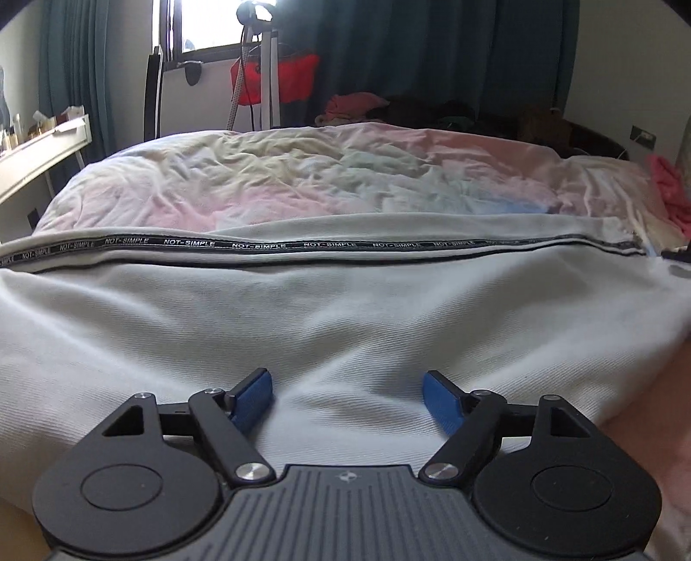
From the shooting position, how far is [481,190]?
0.453 meters

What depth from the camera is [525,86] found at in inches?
54.30

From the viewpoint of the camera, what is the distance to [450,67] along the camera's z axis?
4.289 feet

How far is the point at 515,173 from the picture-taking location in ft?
1.796

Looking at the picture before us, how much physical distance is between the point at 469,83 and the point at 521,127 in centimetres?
37.7

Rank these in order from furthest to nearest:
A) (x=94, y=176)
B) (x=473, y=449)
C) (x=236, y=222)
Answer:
(x=94, y=176)
(x=236, y=222)
(x=473, y=449)

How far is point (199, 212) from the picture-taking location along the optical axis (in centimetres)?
34.6

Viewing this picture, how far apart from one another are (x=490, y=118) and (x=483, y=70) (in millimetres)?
300

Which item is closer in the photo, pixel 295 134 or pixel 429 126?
pixel 295 134

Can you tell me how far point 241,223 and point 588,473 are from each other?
350mm

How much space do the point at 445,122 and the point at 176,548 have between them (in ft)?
4.904

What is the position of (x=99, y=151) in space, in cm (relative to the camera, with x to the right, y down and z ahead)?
(-140.1, -84.5, 123.3)

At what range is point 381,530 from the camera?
0.147ft

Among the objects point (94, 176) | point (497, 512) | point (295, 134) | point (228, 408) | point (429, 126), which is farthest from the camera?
point (429, 126)

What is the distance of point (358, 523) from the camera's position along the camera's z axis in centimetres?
4.7

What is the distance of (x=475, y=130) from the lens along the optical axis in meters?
1.201

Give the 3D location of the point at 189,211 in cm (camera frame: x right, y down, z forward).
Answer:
(-19.4, -10.9, 34.3)

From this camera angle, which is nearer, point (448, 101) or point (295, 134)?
point (295, 134)

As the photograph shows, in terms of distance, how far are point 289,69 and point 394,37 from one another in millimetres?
654

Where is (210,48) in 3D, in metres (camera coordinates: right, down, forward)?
(-0.743, -1.363, 1.194)

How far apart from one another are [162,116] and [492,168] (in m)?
1.678

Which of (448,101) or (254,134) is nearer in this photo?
(254,134)

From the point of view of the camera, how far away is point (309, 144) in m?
0.522
